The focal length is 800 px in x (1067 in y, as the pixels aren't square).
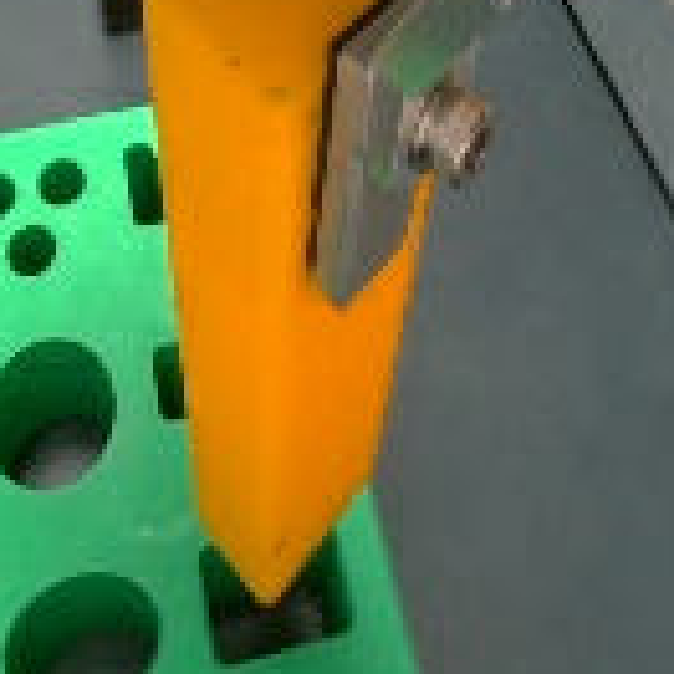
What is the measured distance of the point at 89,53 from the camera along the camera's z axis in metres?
0.464

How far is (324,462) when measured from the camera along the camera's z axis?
0.651 feet

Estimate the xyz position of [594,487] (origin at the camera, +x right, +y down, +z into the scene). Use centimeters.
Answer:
(11.7, 5.2, 38.8)

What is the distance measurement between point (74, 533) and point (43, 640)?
0.039m

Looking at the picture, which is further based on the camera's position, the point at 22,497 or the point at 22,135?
the point at 22,135

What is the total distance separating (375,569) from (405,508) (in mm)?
69

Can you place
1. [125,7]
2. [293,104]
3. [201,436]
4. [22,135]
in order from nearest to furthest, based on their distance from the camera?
[293,104]
[201,436]
[22,135]
[125,7]

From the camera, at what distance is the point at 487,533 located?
370 millimetres

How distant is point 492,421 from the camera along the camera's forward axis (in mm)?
395

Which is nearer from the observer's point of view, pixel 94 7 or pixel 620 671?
pixel 620 671

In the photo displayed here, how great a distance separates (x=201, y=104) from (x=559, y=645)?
28.6cm

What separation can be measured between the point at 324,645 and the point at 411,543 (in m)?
0.085

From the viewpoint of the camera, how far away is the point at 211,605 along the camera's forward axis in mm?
328

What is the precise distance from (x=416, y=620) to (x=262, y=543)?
161 mm

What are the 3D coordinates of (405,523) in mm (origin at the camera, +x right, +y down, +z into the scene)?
(30, 63, 366)

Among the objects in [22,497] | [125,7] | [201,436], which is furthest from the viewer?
[125,7]

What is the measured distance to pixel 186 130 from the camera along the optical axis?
0.424 feet

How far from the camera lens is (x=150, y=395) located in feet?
1.044

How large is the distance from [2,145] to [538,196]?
0.937 ft

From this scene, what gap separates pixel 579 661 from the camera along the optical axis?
35.2 centimetres

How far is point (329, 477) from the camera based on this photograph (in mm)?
208

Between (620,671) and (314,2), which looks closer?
(314,2)

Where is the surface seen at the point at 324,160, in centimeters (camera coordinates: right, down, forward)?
(-0.2, -2.0, 12.3)
